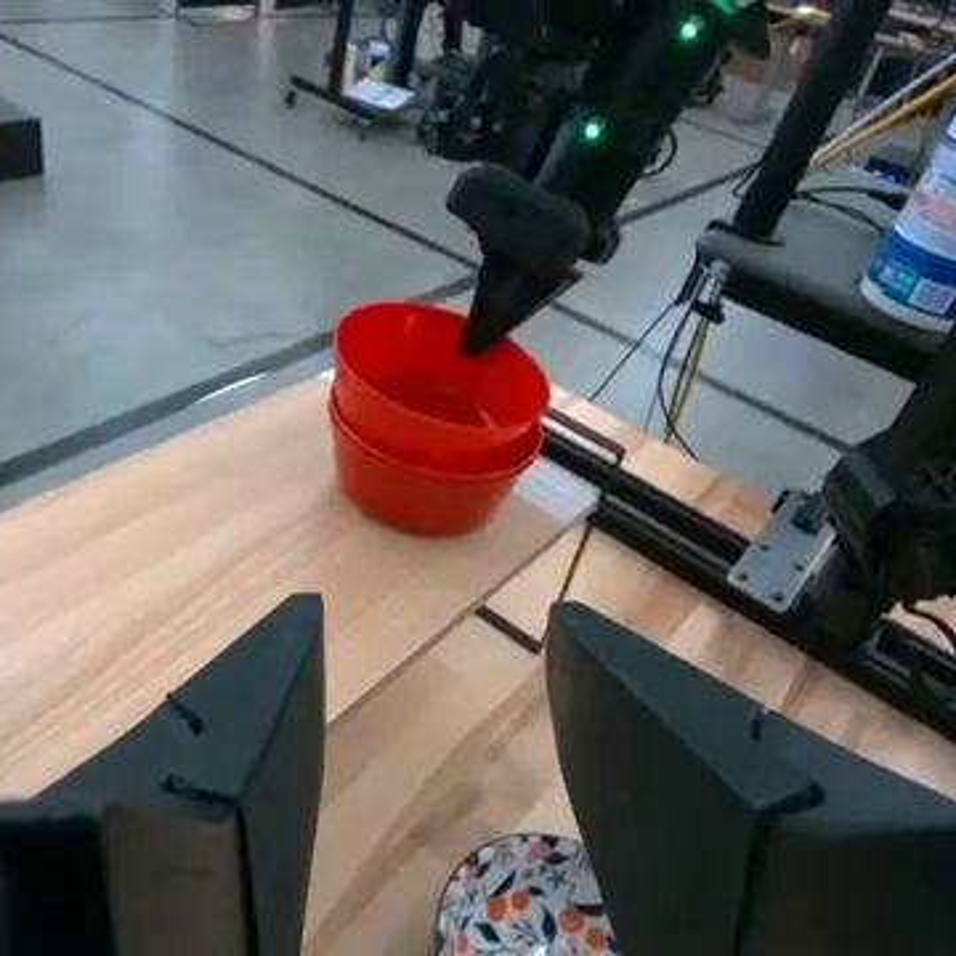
left or right for the floral mini bowl at 516,904
Reply in plain English. In the photo, the floral mini bowl at 516,904 is found to the right of the gripper.
Going 50 centimetres along the direction the fingers point: short of the red mini bowl at 418,500 still? Return a boolean. false
how far forward along the gripper's pointing direction is the floral mini bowl at 516,904 relative to the finger tips
Reply in plain English. Measured along the approach axis, the fingertips are short of the floral mini bowl at 516,904 by 24.9 centimetres.
by how far is the floral mini bowl at 516,904 above or below the gripper axis in the wrist cam image
Reply in plain English. On the wrist cam picture, the floral mini bowl at 516,904 is away from where the fingers aim, vertically, by 30.2 centimetres down.
